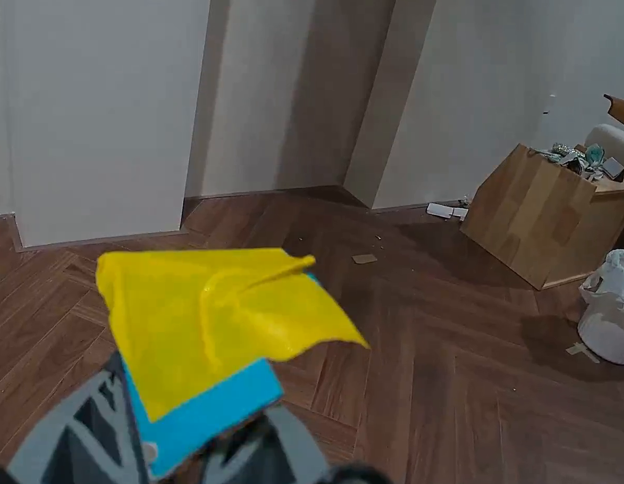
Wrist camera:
**I need to know which of the yellow-and-blue package near (215,337) and the spot at pixel (426,344) is farther from the camera. Answer in a sentence.**
That would be the spot at pixel (426,344).

**Next, the distance between the spot at pixel (426,344) and the yellow-and-blue package near (215,337). Give it in m. No need to be exact. Tell me briefly.**
Somewhere around 1.4 m.

**How far off is the spot at pixel (217,153) from whoever took this picture in m? No need to be exact. Answer in a sentence.**
The depth is 1.7 m.

**As seen in the photo, which lies farther from the camera: the spot at pixel (510,89) or the spot at pixel (342,443)? Answer in a sentence.**
It's the spot at pixel (510,89).

